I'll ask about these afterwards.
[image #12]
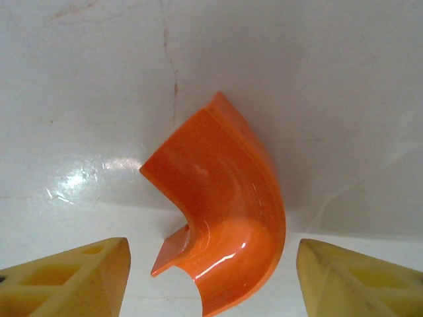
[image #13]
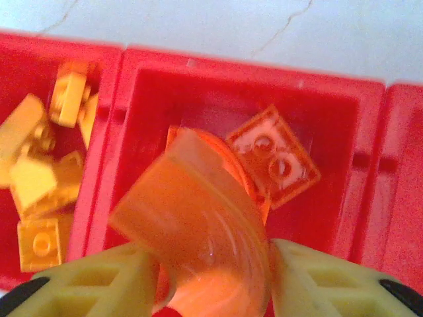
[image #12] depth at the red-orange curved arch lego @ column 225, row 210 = 0.088 m
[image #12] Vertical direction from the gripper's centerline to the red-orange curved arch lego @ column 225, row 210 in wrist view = up
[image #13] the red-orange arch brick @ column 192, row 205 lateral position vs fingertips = 0.006 m left
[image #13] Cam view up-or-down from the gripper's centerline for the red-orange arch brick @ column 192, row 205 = up
